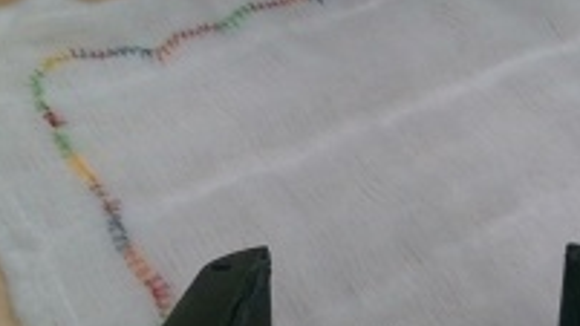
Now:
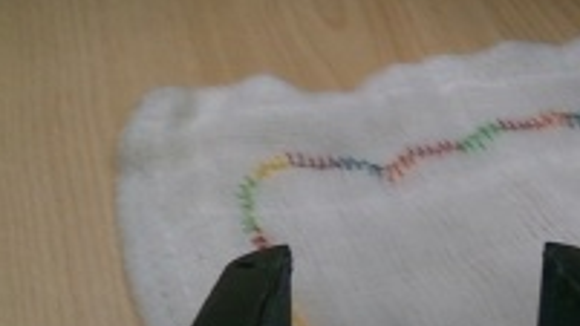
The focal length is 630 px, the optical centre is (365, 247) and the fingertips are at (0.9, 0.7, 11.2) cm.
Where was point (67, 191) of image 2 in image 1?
out of view
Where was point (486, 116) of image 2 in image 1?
[239, 1]
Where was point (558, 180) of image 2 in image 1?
[300, 42]
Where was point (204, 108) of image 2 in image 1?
out of view
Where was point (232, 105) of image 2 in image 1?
[18, 17]
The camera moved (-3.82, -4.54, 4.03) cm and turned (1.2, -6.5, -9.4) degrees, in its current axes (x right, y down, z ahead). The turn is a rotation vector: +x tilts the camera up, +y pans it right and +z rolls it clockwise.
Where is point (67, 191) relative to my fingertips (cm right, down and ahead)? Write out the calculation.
Match in image 1: out of view, so can't triangulate
Estimated depth ~ 15.6 cm
Right of the camera = (x - centre x) * depth / focal length = (67 - 365) * 15.6 / 630 = -7.4 cm
Down from the camera = (y - centre y) * depth / focal length = (191 - 247) * 15.6 / 630 = -1.4 cm
Offset = (right, down, depth) - fingertips = (-7.4, -1.4, 15.6) - (0.9, 0.7, 11.2) = (-8.3, -2.1, 4.4) cm
If I closed now, would that point be between the fingertips? no
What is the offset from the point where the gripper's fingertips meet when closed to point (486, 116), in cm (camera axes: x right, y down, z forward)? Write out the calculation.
Match in image 1: (239, 1)
Lens distortion: small
Corrected for the turn = (239, 1) rotated by (-1.2, 6.5, 9.4) degrees = (352, 8)
Parallax in x = 352 - 486 = -134 px
Pixels from centre = 352 - 365 = -13 px
Depth = (focal length * move right - pixels from centre * move ahead) / parallax = (630 * (-3.82) - (-13) * 4.03) / (-134) = (-2406.6 - (-52.39)) / (-134) = -2354.21 / (-134) = 17.6 cm
Right of the camera = (x - centre x) * depth / focal length = (486 - 365) * 17.6 / 630 = 3.4 cm
Down from the camera = (y - centre y) * depth / focal length = (116 - 247) * 17.6 / 630 = -3.7 cm
Offset = (right, down, depth) - fingertips = (3.4, -3.7, 17.6) - (0.9, 0.7, 11.2) = (2.5, -4.4, 6.4) cm
If I closed now, would that point be between the fingertips? no
